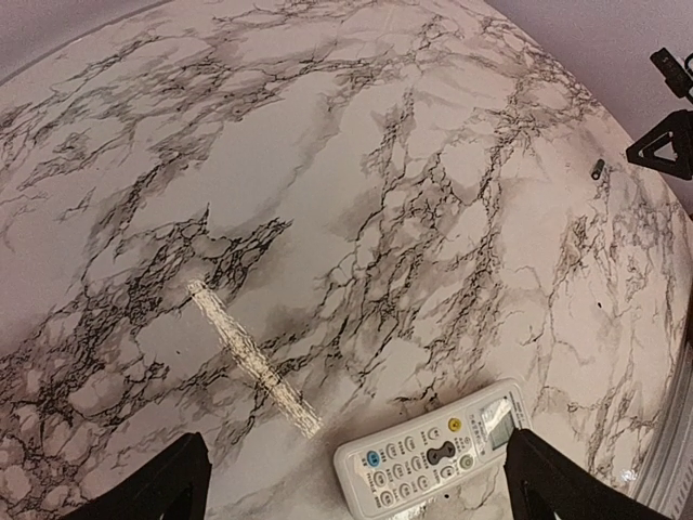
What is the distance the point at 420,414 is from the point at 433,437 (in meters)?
0.027

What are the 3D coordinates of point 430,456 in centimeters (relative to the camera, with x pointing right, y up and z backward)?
(4.3, -10.6, -18.4)

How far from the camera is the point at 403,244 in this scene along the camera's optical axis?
0.849 ft

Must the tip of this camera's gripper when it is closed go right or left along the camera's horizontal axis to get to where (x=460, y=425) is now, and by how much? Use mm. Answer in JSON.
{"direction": "right", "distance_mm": 62}

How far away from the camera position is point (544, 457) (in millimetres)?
72

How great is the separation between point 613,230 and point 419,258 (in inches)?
10.48

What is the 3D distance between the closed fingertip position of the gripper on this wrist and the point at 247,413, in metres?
0.119

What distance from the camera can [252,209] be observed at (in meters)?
0.239

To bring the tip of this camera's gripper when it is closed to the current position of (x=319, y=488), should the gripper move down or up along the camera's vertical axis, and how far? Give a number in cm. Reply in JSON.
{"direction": "down", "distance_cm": 7.4}

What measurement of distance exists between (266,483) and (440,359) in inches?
5.30

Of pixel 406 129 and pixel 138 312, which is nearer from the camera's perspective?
pixel 138 312

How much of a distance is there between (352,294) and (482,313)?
0.323 ft

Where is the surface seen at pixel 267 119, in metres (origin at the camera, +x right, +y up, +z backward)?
(-0.068, 0.118, -0.271)

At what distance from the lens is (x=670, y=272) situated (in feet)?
1.177

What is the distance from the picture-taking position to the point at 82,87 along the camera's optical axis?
0.239 m

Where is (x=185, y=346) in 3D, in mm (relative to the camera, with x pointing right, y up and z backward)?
(-98, -46, -195)

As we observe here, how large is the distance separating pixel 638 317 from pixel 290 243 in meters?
0.359

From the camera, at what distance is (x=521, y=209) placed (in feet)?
1.007

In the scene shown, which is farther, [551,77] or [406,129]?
[551,77]

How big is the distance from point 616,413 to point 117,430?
15.27 inches

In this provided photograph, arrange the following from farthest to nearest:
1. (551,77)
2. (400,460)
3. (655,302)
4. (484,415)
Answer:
(551,77), (655,302), (484,415), (400,460)

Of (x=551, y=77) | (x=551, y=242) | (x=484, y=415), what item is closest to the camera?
(x=484, y=415)

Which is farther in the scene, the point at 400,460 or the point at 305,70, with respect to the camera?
the point at 305,70

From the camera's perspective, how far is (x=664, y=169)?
0.892 ft

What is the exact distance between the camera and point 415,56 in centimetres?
35.6

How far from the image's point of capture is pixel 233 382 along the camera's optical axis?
195mm

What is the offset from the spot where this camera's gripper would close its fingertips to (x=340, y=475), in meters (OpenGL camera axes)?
(-0.008, -0.057, -0.080)
